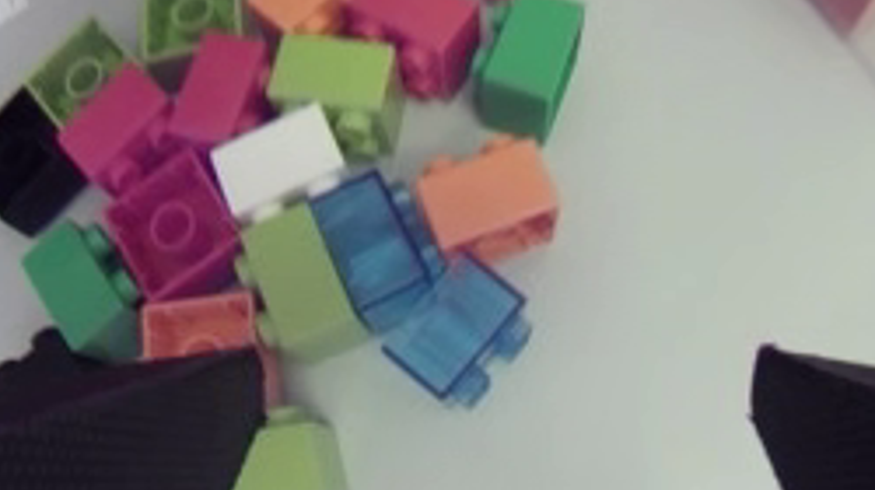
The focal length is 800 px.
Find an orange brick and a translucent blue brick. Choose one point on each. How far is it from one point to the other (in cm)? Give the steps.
Orange brick: at (491, 190), depth ≈ 19.3 cm
Translucent blue brick: at (467, 327), depth ≈ 18.4 cm
Gap in the image plane ≈ 3.2 cm
Depth gap = 19.3 - 18.4 = 0.9 cm
Straight-line distance = sqrt(gap in the image plane^2 + depth gap^2) = sqrt(3.2^2 + 0.9^2) = 3.3 cm
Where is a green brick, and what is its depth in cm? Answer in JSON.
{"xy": [523, 68], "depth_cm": 20.6}
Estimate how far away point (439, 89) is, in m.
0.23
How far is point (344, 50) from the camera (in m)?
0.21
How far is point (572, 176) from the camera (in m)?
0.23
